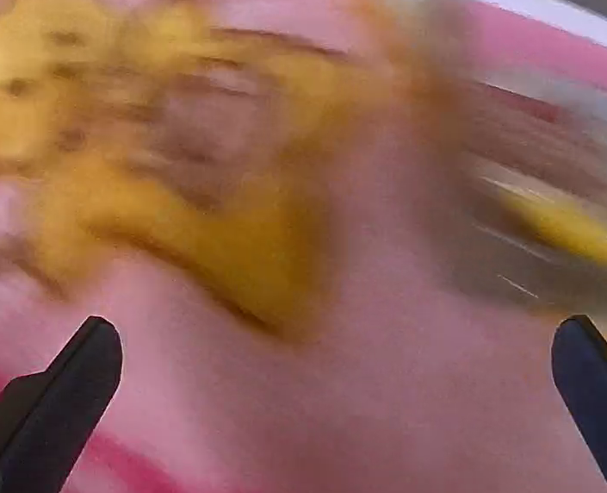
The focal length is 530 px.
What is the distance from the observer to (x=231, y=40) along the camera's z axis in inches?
9.85

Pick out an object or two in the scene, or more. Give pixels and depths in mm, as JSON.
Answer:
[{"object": "pink bear blanket", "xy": [180, 335], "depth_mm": 159}]

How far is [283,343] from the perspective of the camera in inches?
6.60

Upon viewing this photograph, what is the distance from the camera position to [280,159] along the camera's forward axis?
0.212 meters

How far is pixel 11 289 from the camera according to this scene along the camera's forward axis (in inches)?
6.56

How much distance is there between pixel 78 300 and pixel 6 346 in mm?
31

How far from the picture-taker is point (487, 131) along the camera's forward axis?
208 mm

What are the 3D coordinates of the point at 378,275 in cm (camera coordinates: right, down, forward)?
(2.7, 1.1, 19.3)

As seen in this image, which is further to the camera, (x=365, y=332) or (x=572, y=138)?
(x=572, y=138)

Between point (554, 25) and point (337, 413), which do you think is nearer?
point (337, 413)

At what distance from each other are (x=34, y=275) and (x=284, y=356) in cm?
9.2

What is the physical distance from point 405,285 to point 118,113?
13.3cm

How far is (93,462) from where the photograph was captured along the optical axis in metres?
0.145

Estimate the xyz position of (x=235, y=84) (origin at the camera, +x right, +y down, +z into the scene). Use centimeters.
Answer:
(-3.2, -7.3, 23.3)

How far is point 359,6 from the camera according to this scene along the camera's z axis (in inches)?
10.97

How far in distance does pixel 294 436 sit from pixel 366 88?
0.550 ft

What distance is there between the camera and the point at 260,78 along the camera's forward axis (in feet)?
0.782

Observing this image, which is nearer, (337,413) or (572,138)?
(337,413)
